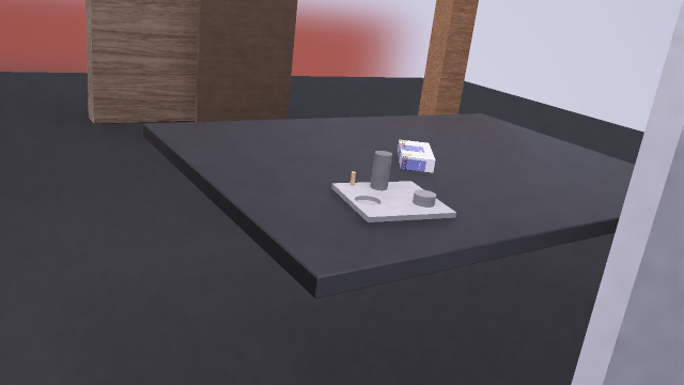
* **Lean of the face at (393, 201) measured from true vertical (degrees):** 90
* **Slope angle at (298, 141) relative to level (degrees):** 0
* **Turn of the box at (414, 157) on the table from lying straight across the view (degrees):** 88
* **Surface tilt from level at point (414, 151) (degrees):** 1
